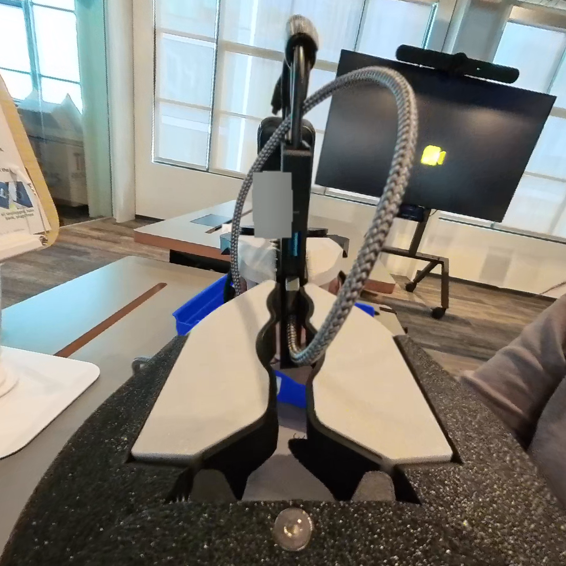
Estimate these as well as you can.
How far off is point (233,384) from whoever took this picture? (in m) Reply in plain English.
The camera is 0.08 m from point (233,384).
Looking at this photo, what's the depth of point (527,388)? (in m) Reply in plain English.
0.31 m.
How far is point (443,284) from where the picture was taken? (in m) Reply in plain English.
I'd say 2.92 m.
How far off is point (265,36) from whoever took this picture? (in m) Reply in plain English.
Depth: 3.79 m.
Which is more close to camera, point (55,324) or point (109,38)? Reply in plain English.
Point (55,324) is the nearer one.
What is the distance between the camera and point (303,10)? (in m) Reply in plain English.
Estimated at 3.68 m.
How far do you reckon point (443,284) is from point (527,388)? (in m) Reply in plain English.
Just about 2.90 m.
